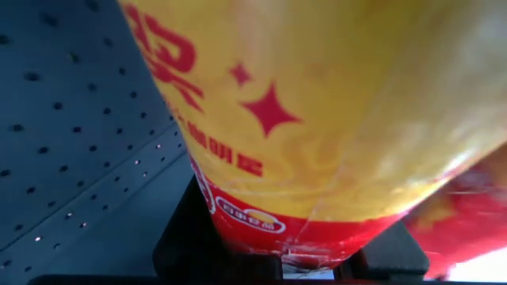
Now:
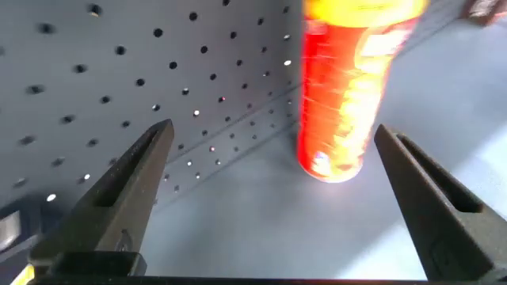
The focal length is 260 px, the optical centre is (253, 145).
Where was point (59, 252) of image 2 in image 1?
on the gripper
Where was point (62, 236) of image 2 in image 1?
on the gripper
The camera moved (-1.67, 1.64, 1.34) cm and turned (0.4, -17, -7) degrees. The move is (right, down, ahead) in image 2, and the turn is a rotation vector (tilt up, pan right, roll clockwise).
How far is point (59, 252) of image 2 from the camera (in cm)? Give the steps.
Match in image 1: it moves with the camera, so can't triangulate
Estimated depth: about 6.5 cm
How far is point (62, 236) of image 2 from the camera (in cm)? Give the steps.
Match in image 1: it moves with the camera, so can't triangulate
Estimated depth: about 6.9 cm
